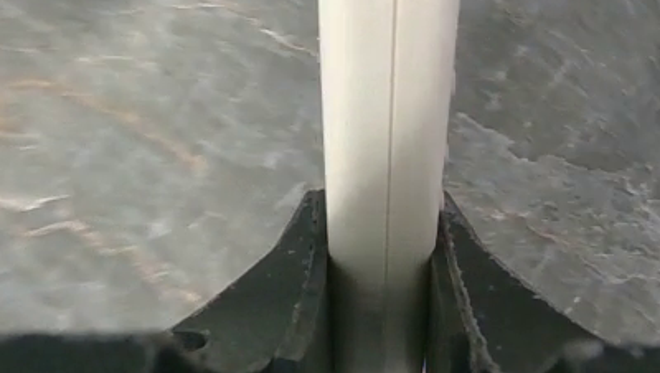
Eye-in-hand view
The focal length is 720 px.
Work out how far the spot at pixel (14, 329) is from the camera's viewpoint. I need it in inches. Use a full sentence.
The distance between the lens and the spot at pixel (14, 329) is 9.6 inches.
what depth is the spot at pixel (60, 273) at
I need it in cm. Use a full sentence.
The depth of the spot at pixel (60, 273) is 24.1 centimeters.
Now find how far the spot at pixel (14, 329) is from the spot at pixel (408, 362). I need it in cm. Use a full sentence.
A straight line from the spot at pixel (408, 362) to the spot at pixel (14, 329) would be 17.3 centimeters long.
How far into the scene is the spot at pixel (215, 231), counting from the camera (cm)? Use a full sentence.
Seen from the camera, the spot at pixel (215, 231) lies at a depth of 23.8 centimeters.
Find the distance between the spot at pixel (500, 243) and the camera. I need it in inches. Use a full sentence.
From where the picture was taken, the spot at pixel (500, 243) is about 9.3 inches away.
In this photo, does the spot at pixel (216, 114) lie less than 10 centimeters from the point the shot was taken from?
No
